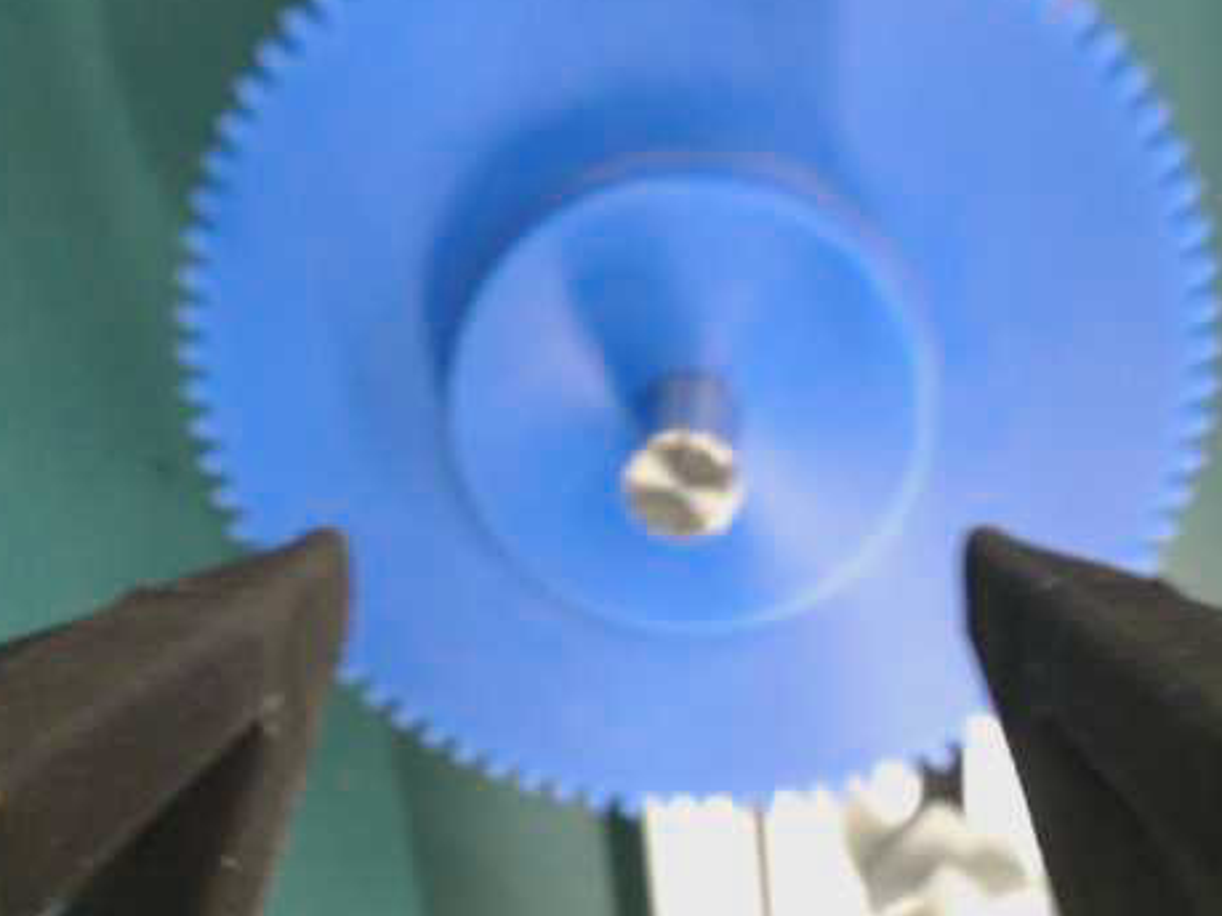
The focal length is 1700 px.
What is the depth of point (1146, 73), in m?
0.23
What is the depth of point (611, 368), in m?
0.18
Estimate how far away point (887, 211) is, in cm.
18.4
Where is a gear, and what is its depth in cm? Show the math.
Position in the image: (698, 238)
Opposite edges: (187, 331), (1215, 331)
Size in pixels = 1215 - 187 = 1028 px
Physical size ~ 11.6 cm
Depth = focal length * physical size / size in pixels = 1700 * 11.6 / 1028 = 19.2 cm
